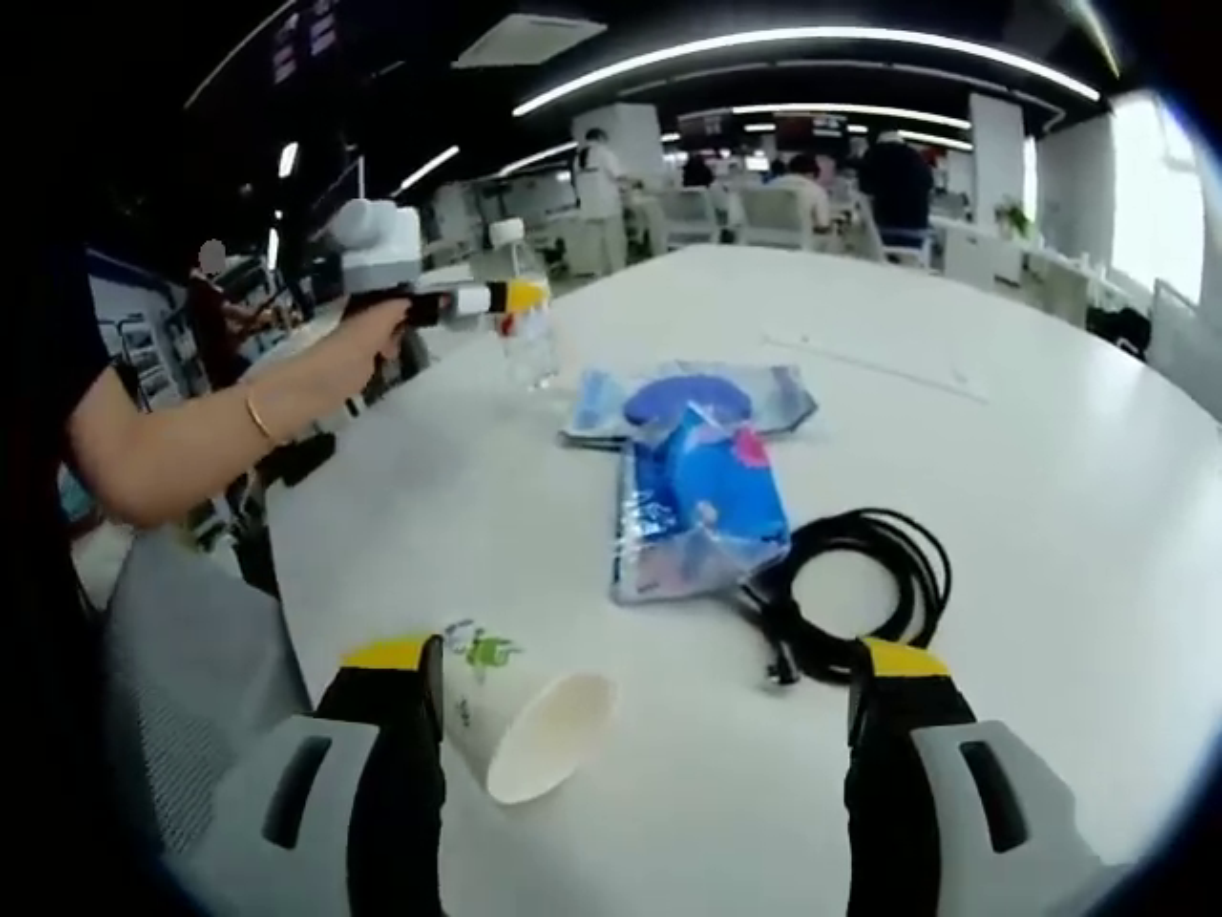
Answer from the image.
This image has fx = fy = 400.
Q1. What width must the gripper clear to close on the blue pouch at [676, 543]?
A1. 10.5 cm

Q2. i need the depth for the paper cup
A2. 12.0 cm

Q3. Measure the paper cup at [524, 721] to the blue pouch at [676, 543], straight line.
A3. 11.2 cm

